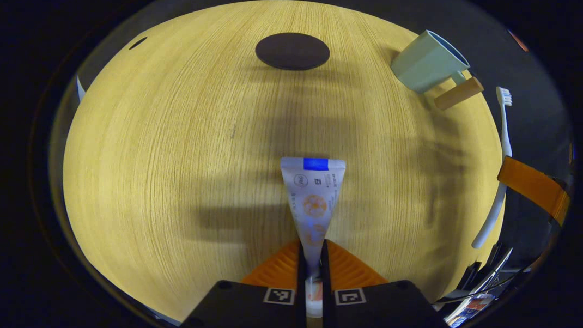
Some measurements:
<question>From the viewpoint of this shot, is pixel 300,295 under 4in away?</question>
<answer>yes</answer>
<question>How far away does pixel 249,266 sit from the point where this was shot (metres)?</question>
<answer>0.129m</answer>
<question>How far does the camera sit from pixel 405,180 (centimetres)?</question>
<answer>16.1cm</answer>
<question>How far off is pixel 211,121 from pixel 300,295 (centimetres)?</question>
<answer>16.6cm</answer>
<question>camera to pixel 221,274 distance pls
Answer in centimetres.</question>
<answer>12.5cm</answer>
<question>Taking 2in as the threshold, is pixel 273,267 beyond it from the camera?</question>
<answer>yes</answer>
